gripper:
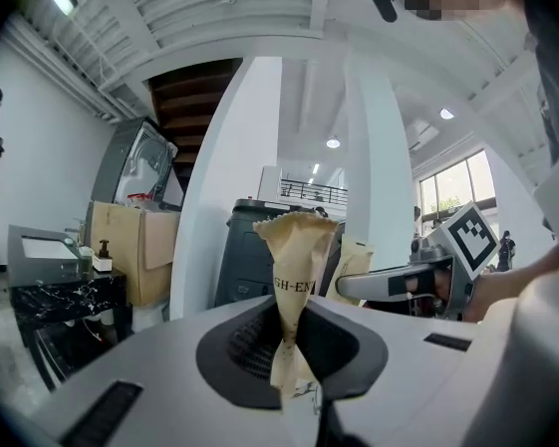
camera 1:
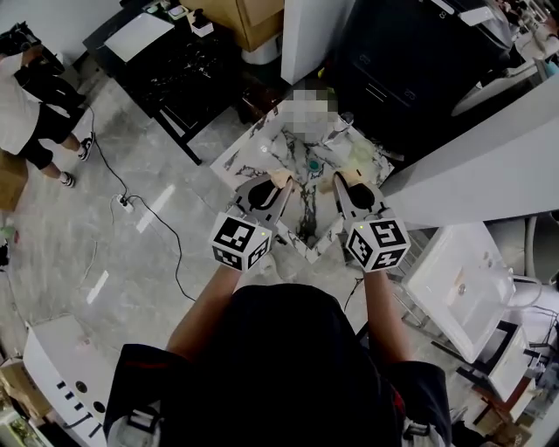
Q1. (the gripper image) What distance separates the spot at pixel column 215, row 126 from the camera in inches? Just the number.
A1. 31.4

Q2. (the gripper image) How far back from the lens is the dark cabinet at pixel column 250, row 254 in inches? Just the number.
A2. 30.6

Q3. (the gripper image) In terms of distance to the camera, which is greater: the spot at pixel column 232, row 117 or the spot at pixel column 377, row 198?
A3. spot at pixel column 232, row 117

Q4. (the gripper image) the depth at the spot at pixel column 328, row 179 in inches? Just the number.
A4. 233.3

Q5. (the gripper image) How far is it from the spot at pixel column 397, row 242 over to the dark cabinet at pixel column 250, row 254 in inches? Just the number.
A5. 26.4

